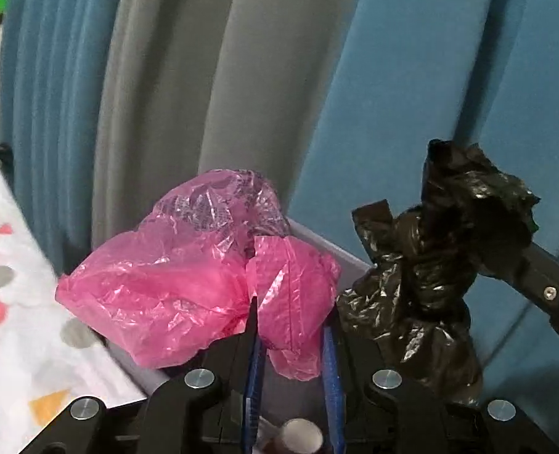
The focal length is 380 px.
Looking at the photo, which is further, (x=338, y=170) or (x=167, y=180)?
(x=167, y=180)

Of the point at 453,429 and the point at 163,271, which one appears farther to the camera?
the point at 163,271

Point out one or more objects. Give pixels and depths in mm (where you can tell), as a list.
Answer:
- black bag (440, 256): 152 mm
- paper cup (301, 438)
- crumpled pink plastic bag (187, 293): 127 mm

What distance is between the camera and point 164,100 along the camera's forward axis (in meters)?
0.392

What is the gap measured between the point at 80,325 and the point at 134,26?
300mm

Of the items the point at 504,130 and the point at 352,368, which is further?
the point at 504,130

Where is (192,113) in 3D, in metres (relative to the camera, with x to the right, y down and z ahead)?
(-0.098, -0.127, 0.400)

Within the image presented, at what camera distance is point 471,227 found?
131mm

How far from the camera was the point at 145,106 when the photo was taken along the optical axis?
0.387 metres

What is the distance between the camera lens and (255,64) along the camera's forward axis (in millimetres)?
337

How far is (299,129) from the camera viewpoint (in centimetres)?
36.6

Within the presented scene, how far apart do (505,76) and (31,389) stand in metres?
0.411

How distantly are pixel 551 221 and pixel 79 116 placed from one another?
566 mm

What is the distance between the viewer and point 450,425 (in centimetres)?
6.7

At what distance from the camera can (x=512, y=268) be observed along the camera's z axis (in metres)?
0.124

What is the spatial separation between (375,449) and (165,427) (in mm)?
42

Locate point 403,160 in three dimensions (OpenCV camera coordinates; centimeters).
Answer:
(10.7, -5.7, 30.8)

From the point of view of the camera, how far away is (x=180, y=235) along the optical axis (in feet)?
0.435
